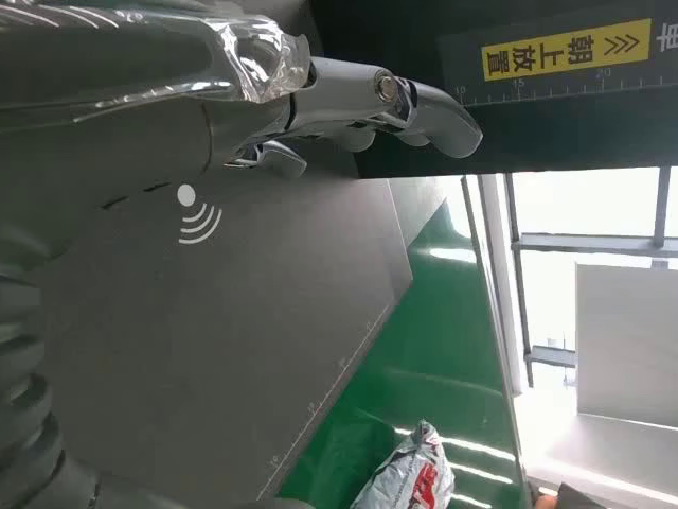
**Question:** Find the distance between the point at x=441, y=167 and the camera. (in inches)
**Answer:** I'd say 14.2 in.

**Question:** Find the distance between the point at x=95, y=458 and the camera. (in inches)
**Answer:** I'd say 8.3 in.

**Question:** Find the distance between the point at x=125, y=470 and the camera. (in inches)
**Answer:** I'd say 8.8 in.

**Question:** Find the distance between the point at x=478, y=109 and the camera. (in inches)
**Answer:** I'd say 12.6 in.

